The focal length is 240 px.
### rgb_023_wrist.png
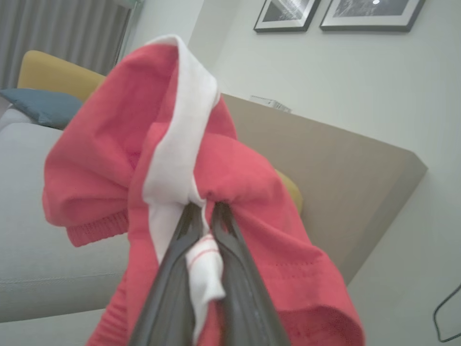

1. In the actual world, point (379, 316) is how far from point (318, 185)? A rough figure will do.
Best guess: 54 cm.
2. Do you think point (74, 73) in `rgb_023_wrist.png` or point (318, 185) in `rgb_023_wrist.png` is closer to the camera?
Point (318, 185) in `rgb_023_wrist.png` is nearer.
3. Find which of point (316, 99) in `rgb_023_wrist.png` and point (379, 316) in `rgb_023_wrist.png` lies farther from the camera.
Point (316, 99) in `rgb_023_wrist.png`.
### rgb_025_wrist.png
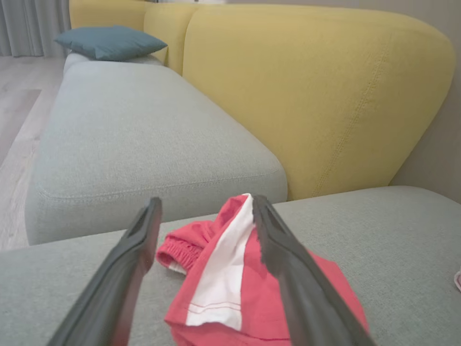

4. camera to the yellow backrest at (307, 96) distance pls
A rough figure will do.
It's roughly 58 cm from the lens.
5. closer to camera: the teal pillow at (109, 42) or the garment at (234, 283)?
The garment is closer.
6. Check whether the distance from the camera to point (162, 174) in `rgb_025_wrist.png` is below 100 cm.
Yep.
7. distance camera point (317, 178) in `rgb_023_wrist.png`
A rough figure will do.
It's roughly 85 cm from the lens.
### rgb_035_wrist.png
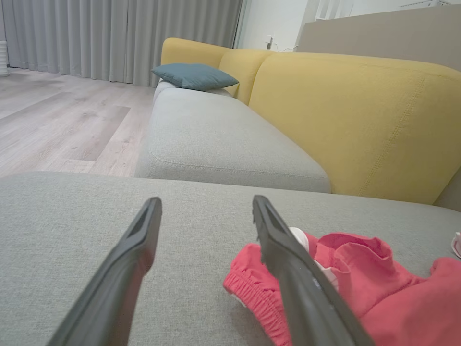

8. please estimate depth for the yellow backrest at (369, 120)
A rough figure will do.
68 cm from the camera.
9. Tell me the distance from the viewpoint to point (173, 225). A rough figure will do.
Close to 30 cm.
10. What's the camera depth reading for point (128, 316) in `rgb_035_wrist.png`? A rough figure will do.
6 cm.
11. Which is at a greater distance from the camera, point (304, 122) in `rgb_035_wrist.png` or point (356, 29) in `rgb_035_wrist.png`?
Point (356, 29) in `rgb_035_wrist.png`, I'd say.
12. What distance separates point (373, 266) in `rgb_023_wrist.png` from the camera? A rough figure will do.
Looks like 91 cm.
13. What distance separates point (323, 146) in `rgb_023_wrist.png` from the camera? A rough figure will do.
About 86 cm.
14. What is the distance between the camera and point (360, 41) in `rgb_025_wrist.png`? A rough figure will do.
48 cm or so.
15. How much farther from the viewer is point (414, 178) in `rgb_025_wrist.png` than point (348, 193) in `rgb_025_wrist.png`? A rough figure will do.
I'd say 17 cm.
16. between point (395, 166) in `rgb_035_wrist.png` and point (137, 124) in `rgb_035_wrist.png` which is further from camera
Looks like point (137, 124) in `rgb_035_wrist.png`.
